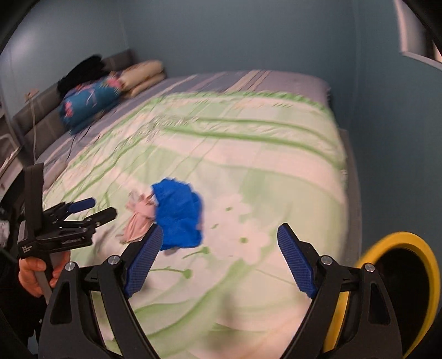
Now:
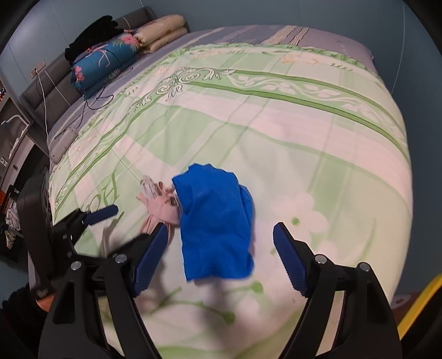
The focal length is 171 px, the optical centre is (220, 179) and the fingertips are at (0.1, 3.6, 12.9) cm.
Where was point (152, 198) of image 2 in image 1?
[138, 202]
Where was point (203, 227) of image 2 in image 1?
[169, 214]
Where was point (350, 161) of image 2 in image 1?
[271, 170]
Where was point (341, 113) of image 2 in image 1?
[269, 141]
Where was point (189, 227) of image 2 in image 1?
[160, 215]
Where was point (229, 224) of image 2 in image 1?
[185, 211]
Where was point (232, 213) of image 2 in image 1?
[186, 203]
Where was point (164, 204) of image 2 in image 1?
[145, 205]
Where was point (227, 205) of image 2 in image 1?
[183, 199]
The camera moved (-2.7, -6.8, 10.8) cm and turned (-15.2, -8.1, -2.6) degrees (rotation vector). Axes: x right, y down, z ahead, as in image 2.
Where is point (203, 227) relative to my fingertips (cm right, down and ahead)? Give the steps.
Match in image 1: (169, 214)
Lens distortion: small
Without the rotation = (169, 214) rotated by (15.2, 8.1, 2.6) degrees = (195, 166)
Disparity in y = 166 - 227 = -61 px
Pixels from centre = 166 - 179 = -13 px
Depth = (focal length · move down - pixels from centre · move ahead) / disparity = (171 · (-6.8) - (-13) · 10.8) / (-61) = (-1162.8 - (-140.4)) / (-61) = -1022.4 / (-61) = 16.8 cm
Right of the camera ≈ -1.7 cm
Down from the camera ≈ 4.9 cm
From the fingertips = (right, down, depth) - fingertips = (-1.7, 4.9, 16.8) - (0.1, 3.6, 12.9) = (-1.8, 1.3, 3.9) cm
Between the fingers? no
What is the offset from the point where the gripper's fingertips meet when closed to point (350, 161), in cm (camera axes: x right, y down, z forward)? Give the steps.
Match in image 1: (271, 170)
Lens distortion: too large to triangulate
Depth ≈ 17.1 cm
Right of the camera ≈ 16.7 cm
Down from the camera ≈ -2.3 cm
From the fingertips = (right, down, depth) - fingertips = (16.7, -2.3, 17.1) - (0.1, 3.6, 12.9) = (16.6, -5.9, 4.2) cm
Between the fingers? no
